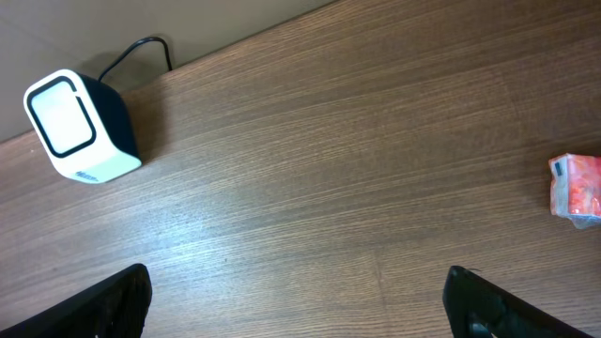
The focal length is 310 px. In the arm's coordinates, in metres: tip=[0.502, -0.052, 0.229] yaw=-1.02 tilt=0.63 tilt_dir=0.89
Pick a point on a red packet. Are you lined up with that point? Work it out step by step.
Red packet: at (575, 168)
Going straight down, the gripper lands at: (351, 235)
Offset right in the picture ~ 0.188 m
Offset up in the picture ~ 0.060 m
Picture right, in the arm's axes = (cos(yaw), sin(yaw)) = (cos(-1.02), sin(-1.02)) = (0.523, -0.852)
Picture up, in the arm's axes = (-sin(yaw), cos(yaw)) = (0.852, 0.523)
Move = offset right * picture right + offset up * picture up = 0.188 * (0.523, -0.852) + 0.060 * (0.852, 0.523) = (0.149, -0.129) m
Target = tip + move = (0.502, -0.052) + (0.149, -0.129) = (0.651, -0.181) m
Distance to move = sqrt(0.149**2 + (-0.129)**2) = 0.197 m
Lined up (within 0.02 m)? 0.197 >= 0.02, so no
